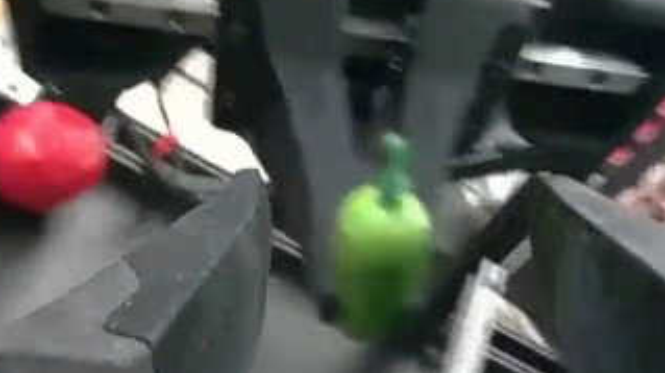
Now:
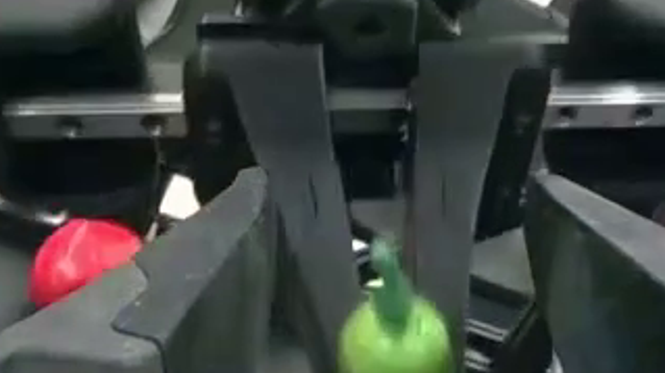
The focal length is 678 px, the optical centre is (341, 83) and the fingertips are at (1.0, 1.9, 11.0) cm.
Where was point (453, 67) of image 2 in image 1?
[457, 11]
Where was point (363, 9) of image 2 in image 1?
out of view
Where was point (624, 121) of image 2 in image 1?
[581, 83]
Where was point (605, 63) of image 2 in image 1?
[576, 31]
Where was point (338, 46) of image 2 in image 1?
out of view
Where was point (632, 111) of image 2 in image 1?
[590, 76]
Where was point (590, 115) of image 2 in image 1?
[554, 74]
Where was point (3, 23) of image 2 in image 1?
out of view
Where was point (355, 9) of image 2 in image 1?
out of view
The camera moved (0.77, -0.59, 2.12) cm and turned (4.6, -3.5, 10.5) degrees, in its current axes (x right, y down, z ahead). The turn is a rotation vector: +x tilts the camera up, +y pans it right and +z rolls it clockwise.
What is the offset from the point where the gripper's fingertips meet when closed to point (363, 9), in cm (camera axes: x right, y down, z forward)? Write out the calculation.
Same point in image 1: out of view, so can't triangulate
Estimated depth ≈ 15.4 cm
Right of the camera = (x - centre x) * depth / focal length = (363 - 341) * 15.4 / 678 = 0.5 cm
Down from the camera = (y - centre y) * depth / focal length = (9 - 83) * 15.4 / 678 = -1.7 cm
Offset = (right, down, depth) - fingertips = (0.5, -1.7, 15.4) - (1.0, 1.9, 11.0) = (-0.5, -3.6, 4.4) cm
Would closing now pinch that exact spot? no
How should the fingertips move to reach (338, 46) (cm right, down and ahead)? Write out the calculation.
Same point in image 1: out of view, so can't triangulate
Estimated depth ≈ 15.8 cm
Right of the camera = (x - centre x) * depth / focal length = (338 - 341) * 15.8 / 678 = -0.1 cm
Down from the camera = (y - centre y) * depth / focal length = (46 - 83) * 15.8 / 678 = -0.9 cm
Offset = (right, down, depth) - fingertips = (-0.1, -0.9, 15.8) - (1.0, 1.9, 11.0) = (-1.1, -2.8, 4.8) cm
Would closing now pinch that exact spot? no
